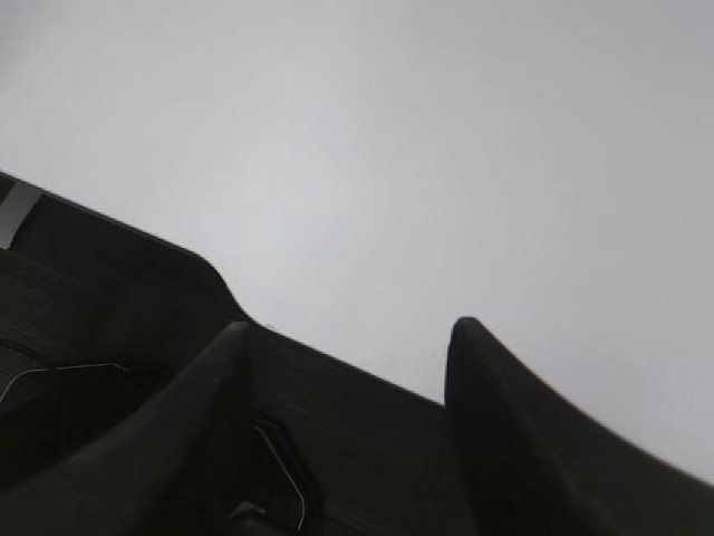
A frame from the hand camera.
Verify: the spot at pixel <30, 503> has smaller depth from the camera than the spot at pixel <293, 260>. (Y/N) -> Y.
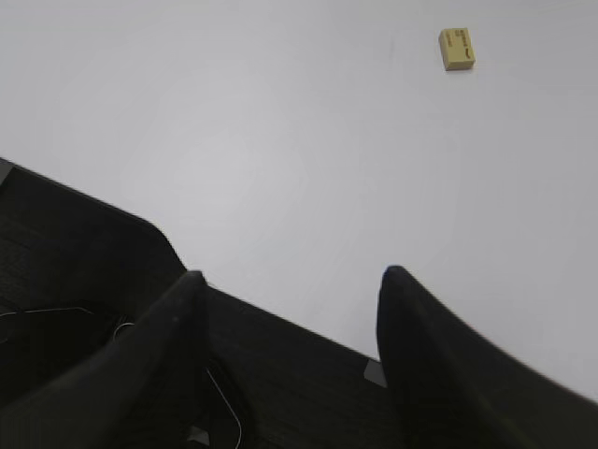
Verify: the spot at pixel <272, 129> has smaller depth from the camera than the spot at pixel <177, 380>. (Y/N) -> N.
